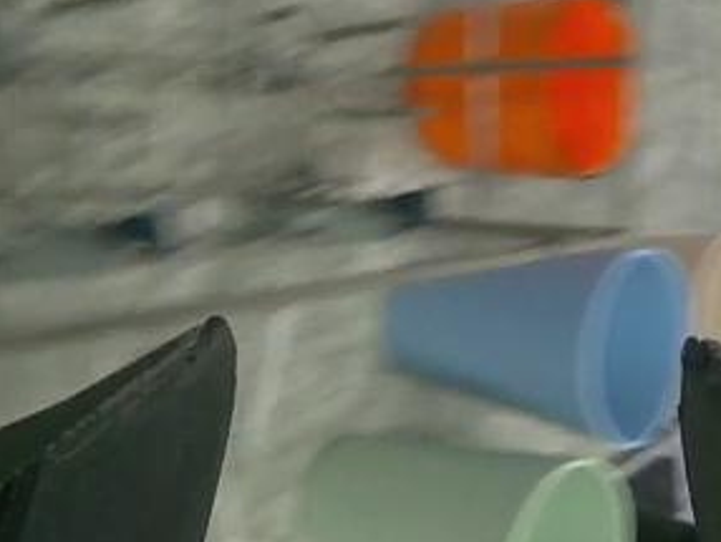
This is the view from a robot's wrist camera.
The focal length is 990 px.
What's the distance from my viewpoint to the spot at (x=447, y=477)?
Options: 0.405 m | 0.800 m
0.405 m
Need depth of the spot at (x=613, y=455) from the camera.
Options: 2.175 m | 1.198 m | 0.364 m | 0.660 m
0.660 m
Where along the depth axis is the spot at (x=565, y=71), counting from the camera?
Options: 3.350 m | 0.443 m | 1.707 m | 0.870 m
0.443 m
what depth is the spot at (x=41, y=298) at
Options: 1.061 m | 0.364 m | 1.812 m | 0.622 m
0.364 m
How much distance separates the camera from the spot at (x=255, y=409)?
Options: 0.047 m | 0.099 m | 0.207 m | 0.437 m
0.437 m
Let me know whether the spot at (x=611, y=386) is farther from the camera than 1 m.
Options: No | Yes
No
Checking: how far is the spot at (x=41, y=298) from the spot at (x=565, y=71)?
Options: 0.379 m | 0.595 m | 0.242 m
0.242 m
Quick one: depth of the spot at (x=555, y=399)?
Options: 0.409 m | 0.150 m | 0.676 m | 0.247 m
0.409 m
